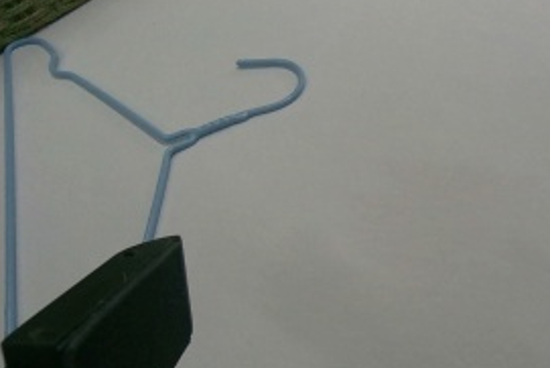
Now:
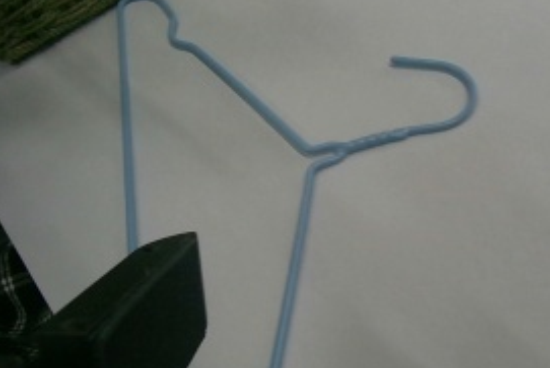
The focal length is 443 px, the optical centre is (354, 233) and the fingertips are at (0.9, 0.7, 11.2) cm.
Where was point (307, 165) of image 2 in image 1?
[164, 151]
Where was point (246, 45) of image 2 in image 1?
[118, 68]
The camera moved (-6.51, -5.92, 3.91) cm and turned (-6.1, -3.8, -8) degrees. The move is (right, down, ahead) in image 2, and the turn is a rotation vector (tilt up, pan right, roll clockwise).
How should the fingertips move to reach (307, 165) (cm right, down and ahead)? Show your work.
Same point in image 1: (164, 151)
Lens distortion: small
Without the rotation = (164, 151) rotated by (6.1, 3.8, 8) degrees = (209, 80)
Disparity in x = 209 − 307 = -98 px
Pixels from centre = 209 − 354 = -145 px
Depth = (focal length × move right − pixels from centre × move ahead) ÷ disparity = (443 × (-6.51) − (-145) × 3.91) ÷ (-98) = (-2883.93 − (-566.95)) ÷ (-98) = -2316.98 ÷ (-98) = 23.6 cm
Right of the camera = (x − centre x) × depth ÷ focal length = (307 − 354) × 23.6 ÷ 443 = -2.5 cm
Down from the camera = (y − centre y) × depth ÷ focal length = (165 − 233) × 23.6 ÷ 443 = -3.6 cm
From the fingertips = (right, down, depth) − fingertips = (-2.5, -3.6, 23.6) − (0.9, 0.7, 11.2) = (-3.4, -4.3, 12.4) cm
Is that point where the fingertips would close? no
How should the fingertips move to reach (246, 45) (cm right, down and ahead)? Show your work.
Same point in image 1: (118, 68)
Lens distortion: small
Without the rotation = (118, 68) rotated by (6.1, 3.8, 8) degrees = (172, -12)
Disparity in x = 172 − 246 = -74 px
Pixels from centre = 172 − 354 = -182 px
Depth = (focal length × move right − pixels from centre × move ahead) ÷ disparity = (443 × (-6.51) − (-182) × 3.91) ÷ (-74) = (-2883.93 − (-711.62)) ÷ (-74) = -2172.31 ÷ (-74) = 29.4 cm
Right of the camera = (x − centre x) × depth ÷ focal length = (246 − 354) × 29.4 ÷ 443 = -7.2 cm
Down from the camera = (y − centre y) × depth ÷ focal length = (45 − 233) × 29.4 ÷ 443 = -12.5 cm
From the fingertips = (right, down, depth) − fingertips = (-7.2, -12.5, 29.4) − (0.9, 0.7, 11.2) = (-8.1, -13.2, 18.2) cm
Is that point where the fingertips would close? no
